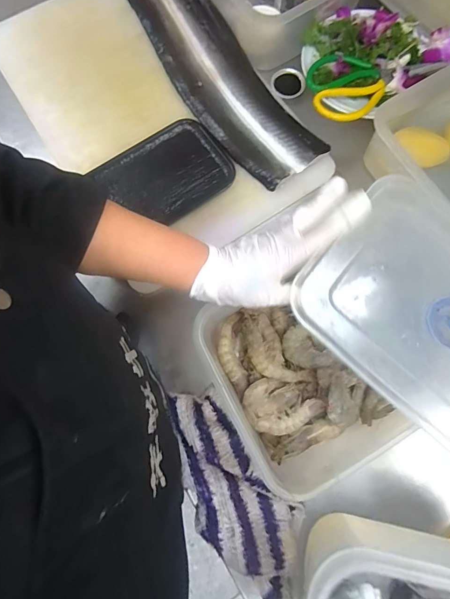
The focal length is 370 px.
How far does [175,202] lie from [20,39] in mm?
419

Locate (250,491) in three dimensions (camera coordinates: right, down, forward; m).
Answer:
(0.029, 0.213, 0.464)

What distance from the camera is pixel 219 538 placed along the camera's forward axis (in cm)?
44.3

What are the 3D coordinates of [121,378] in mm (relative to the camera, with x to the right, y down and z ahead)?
(-73, 52, 272)

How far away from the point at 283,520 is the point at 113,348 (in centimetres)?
32.0

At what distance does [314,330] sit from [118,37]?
0.557 meters

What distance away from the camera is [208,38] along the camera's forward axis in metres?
0.547

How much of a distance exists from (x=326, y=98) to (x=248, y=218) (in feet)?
0.687

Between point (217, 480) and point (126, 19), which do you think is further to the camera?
point (126, 19)

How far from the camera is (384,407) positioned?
44.3cm

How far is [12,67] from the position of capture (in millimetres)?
554

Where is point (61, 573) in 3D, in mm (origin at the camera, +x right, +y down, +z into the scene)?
(-77, 125, 194)

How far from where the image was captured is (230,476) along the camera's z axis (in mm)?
467

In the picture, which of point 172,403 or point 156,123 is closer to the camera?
point 172,403

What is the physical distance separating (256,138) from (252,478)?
44.6cm

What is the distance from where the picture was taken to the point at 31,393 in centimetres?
20.0

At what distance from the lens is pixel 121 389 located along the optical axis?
0.268 m

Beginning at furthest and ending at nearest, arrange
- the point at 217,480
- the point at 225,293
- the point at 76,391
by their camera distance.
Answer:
the point at 217,480 → the point at 225,293 → the point at 76,391

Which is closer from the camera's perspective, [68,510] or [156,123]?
[68,510]

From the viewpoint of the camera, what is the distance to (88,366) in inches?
9.64

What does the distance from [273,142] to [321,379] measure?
33.6 centimetres

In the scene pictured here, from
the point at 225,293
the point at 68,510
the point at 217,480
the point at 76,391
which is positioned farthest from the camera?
the point at 217,480

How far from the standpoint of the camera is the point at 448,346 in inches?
15.39
